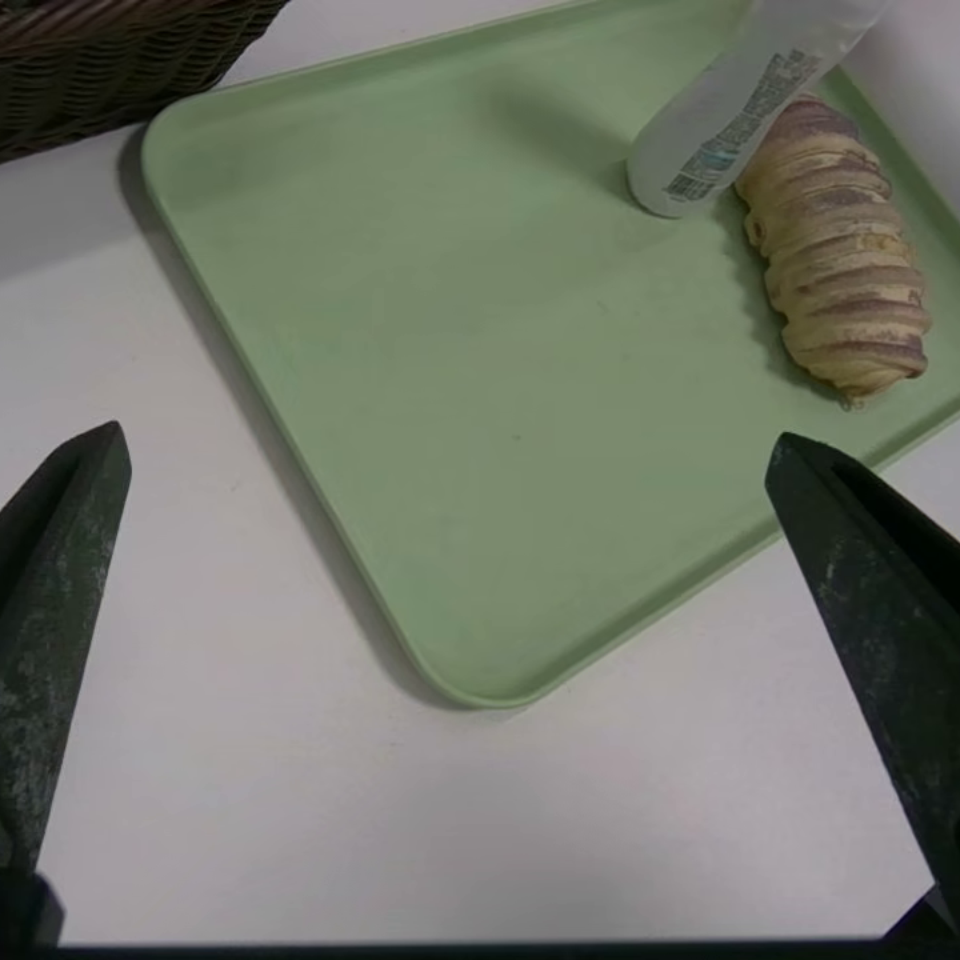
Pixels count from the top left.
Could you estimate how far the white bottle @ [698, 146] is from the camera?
362 millimeters
